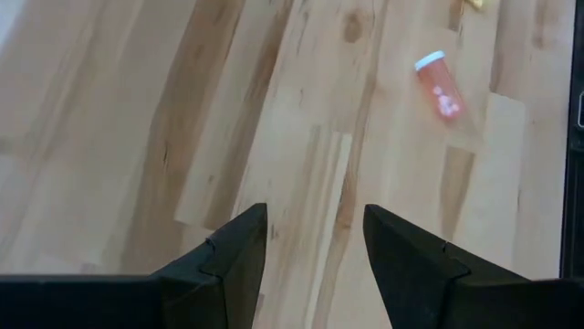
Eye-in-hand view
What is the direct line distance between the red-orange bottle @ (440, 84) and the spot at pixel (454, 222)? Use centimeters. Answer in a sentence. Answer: It comes to 14.1 centimetres.
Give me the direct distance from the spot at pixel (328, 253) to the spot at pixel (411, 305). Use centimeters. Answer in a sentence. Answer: The distance is about 19.6 centimetres.
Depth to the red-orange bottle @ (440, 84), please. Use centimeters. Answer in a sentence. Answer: It's 30.4 centimetres away.
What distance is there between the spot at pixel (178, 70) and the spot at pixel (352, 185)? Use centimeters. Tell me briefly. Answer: roughly 19.3 centimetres
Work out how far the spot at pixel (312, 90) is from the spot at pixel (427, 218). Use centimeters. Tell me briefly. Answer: About 16.5 centimetres.
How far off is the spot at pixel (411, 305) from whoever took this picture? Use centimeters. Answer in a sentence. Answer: The camera is 7.4 centimetres from the spot at pixel (411, 305).
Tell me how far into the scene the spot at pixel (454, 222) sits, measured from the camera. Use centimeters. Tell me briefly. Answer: Estimated at 28.7 centimetres.
